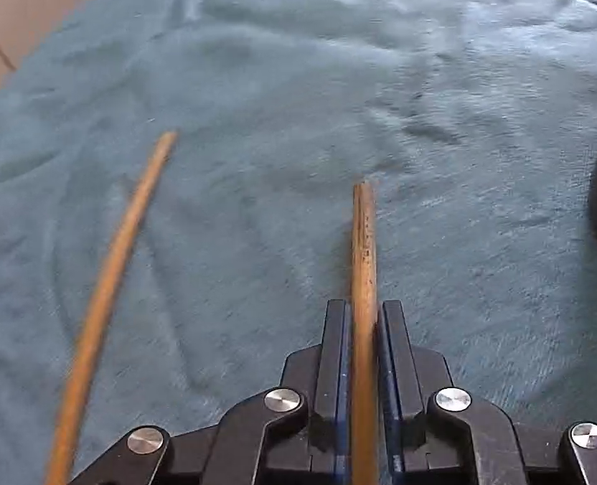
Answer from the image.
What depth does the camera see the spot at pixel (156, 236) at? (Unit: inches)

Approx. 6.7 inches

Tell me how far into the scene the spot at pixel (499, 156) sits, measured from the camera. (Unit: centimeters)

Approx. 15.0 centimeters

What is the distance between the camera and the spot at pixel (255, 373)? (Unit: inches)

Approx. 5.4 inches

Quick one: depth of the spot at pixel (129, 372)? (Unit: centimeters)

Approx. 14.7 centimeters

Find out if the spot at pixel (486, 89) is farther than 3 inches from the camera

Yes

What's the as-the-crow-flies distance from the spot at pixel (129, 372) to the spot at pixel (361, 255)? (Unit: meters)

Approx. 0.093 meters

